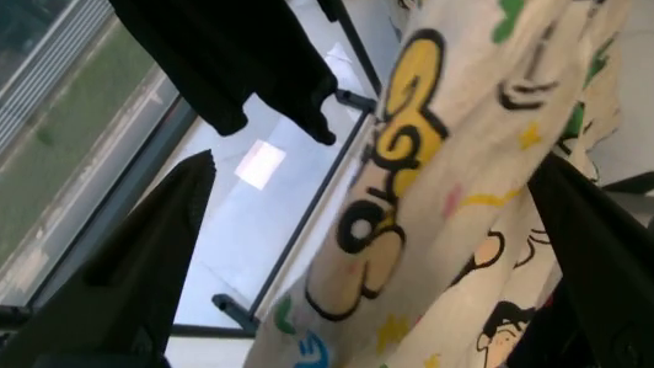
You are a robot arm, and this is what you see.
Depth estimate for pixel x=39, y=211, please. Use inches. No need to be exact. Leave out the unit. 53
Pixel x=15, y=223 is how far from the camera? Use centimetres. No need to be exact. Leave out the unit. 130
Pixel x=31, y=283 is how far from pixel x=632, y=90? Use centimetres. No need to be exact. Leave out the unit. 201
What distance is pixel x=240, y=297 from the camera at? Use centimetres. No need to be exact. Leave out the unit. 123
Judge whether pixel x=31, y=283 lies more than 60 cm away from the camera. Yep.
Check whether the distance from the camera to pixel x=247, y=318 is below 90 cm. Nope.
